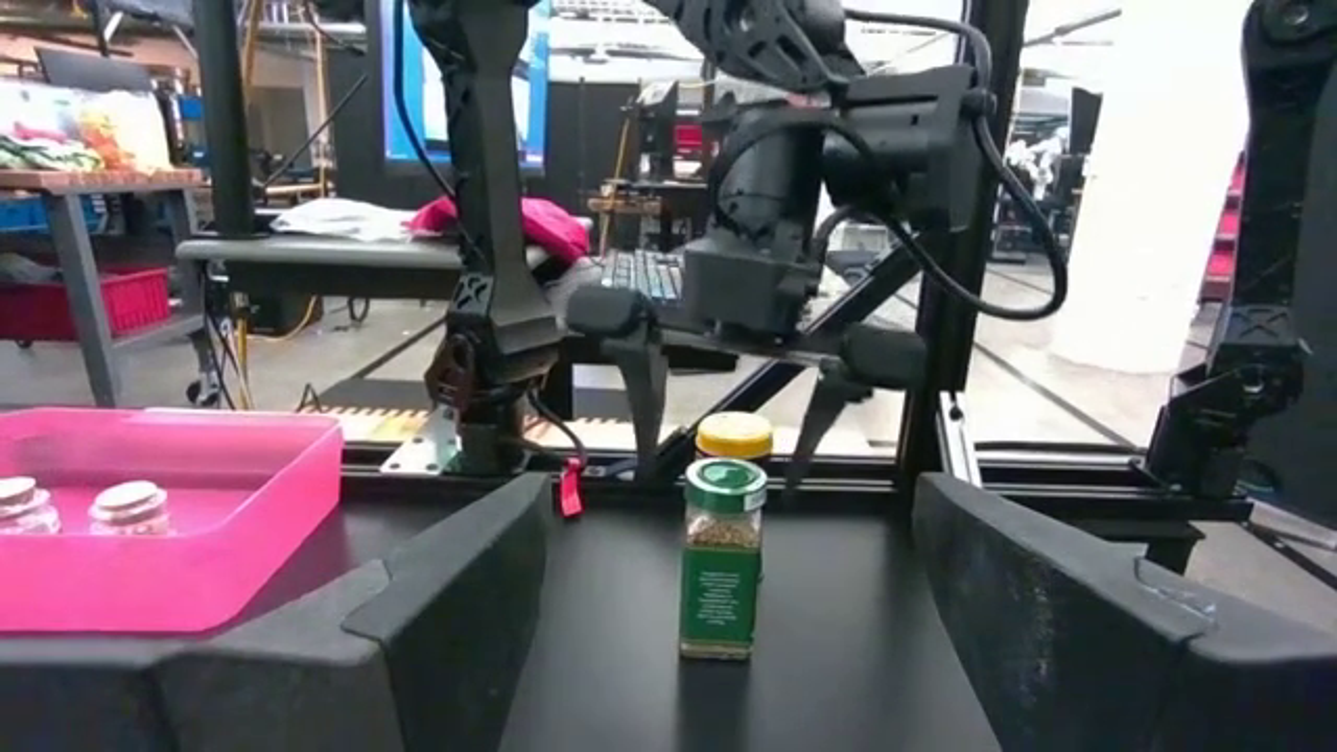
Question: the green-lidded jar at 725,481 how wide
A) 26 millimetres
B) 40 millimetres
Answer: B) 40 millimetres

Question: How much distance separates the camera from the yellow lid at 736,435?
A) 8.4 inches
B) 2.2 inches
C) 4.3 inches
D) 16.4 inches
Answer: D) 16.4 inches

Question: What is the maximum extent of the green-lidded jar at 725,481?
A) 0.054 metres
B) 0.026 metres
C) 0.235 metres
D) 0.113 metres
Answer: D) 0.113 metres

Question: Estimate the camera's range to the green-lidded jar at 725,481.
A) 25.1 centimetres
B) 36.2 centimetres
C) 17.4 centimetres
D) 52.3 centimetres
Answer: B) 36.2 centimetres

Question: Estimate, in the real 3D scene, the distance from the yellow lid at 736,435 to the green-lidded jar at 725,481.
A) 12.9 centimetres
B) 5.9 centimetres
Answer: B) 5.9 centimetres

